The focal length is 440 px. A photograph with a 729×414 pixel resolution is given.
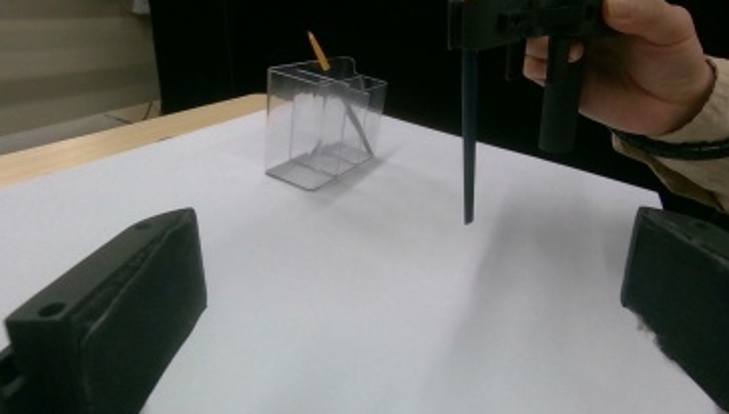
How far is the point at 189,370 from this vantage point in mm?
220

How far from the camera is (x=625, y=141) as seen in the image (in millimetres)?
326

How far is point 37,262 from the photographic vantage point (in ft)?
0.895

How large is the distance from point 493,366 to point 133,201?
291mm

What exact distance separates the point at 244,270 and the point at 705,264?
265 mm

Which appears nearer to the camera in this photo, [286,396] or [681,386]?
[286,396]

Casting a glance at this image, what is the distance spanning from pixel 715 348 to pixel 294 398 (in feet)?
0.611

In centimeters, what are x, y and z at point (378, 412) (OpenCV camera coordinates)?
(0.7, 10.1, 21.5)

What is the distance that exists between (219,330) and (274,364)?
0.039 metres

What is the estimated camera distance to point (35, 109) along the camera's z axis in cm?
137.5

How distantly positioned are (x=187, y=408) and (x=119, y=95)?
168.8 cm

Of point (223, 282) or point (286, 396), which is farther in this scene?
point (223, 282)

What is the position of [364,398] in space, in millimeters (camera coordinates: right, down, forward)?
(0, 96, 221)

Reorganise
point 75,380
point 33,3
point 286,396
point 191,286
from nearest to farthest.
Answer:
point 75,380
point 191,286
point 286,396
point 33,3

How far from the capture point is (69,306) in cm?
5.6

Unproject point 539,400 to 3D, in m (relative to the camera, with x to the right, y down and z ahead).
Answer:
(0.094, 0.104, 0.234)

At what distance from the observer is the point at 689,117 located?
28.2cm

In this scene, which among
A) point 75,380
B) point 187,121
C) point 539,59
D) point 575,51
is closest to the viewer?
point 75,380

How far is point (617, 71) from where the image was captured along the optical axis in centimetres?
28.3

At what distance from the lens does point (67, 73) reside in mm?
1411

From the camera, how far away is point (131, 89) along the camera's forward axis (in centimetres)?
162.5

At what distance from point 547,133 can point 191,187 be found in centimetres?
29.1
